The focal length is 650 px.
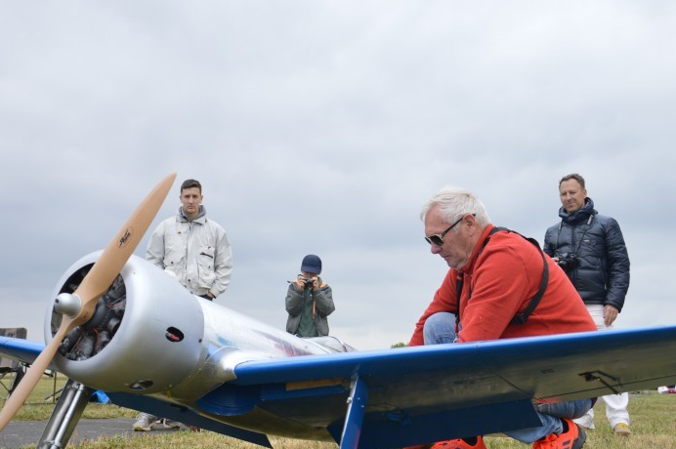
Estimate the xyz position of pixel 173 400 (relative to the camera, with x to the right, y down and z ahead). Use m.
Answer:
(-0.91, 0.98, 3.55)

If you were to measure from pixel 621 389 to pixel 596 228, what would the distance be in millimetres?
4392

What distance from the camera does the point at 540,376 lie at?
3.13 meters

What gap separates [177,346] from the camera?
3.21m

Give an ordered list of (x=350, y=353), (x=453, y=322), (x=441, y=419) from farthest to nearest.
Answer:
(x=453, y=322), (x=441, y=419), (x=350, y=353)

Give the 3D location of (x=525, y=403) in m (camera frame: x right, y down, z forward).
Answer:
(0.99, 0.95, 3.46)

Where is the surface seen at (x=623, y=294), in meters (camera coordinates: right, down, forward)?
(3.15, 0.78, 7.34)

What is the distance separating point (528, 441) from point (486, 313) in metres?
1.58

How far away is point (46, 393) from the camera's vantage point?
1736 centimetres

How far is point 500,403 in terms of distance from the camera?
11.4 feet

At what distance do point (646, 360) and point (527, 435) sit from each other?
1.86 m

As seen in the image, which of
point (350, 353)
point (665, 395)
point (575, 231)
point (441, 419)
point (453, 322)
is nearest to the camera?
point (350, 353)

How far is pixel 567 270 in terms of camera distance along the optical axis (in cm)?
752

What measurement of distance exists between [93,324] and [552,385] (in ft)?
7.66

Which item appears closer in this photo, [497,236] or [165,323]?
[165,323]

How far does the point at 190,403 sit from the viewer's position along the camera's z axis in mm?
3538

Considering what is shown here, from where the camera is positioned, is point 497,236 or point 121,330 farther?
point 497,236

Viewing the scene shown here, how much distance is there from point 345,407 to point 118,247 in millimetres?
1501

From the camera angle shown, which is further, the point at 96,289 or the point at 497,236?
the point at 497,236

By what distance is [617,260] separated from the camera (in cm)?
740

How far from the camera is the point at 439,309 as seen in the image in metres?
4.99

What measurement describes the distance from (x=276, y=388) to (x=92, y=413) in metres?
8.72

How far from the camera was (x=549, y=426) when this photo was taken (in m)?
4.67
